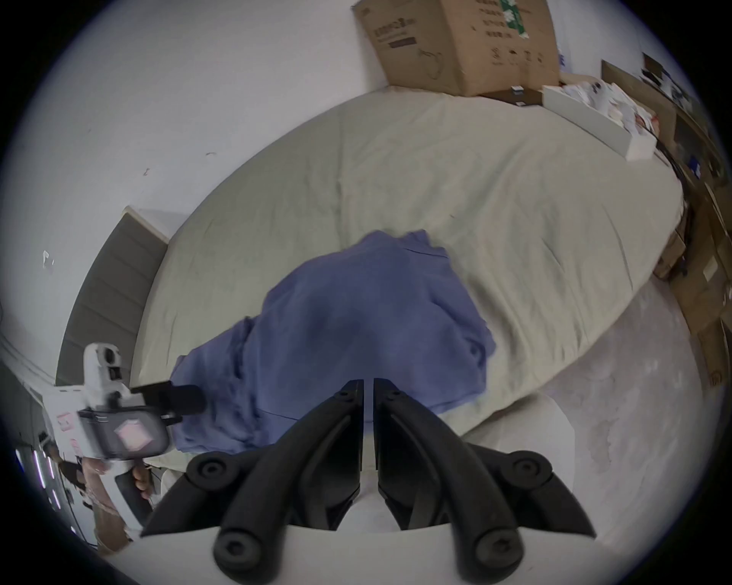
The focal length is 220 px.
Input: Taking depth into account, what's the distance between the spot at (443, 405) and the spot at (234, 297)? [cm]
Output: approx. 33cm
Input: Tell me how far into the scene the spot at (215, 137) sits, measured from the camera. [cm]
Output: approx. 69cm
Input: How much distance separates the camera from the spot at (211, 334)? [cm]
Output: approx. 30cm
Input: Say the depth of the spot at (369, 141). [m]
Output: approx. 0.39m
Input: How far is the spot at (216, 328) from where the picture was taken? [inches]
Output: approx. 12in
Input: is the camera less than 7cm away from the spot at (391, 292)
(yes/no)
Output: no
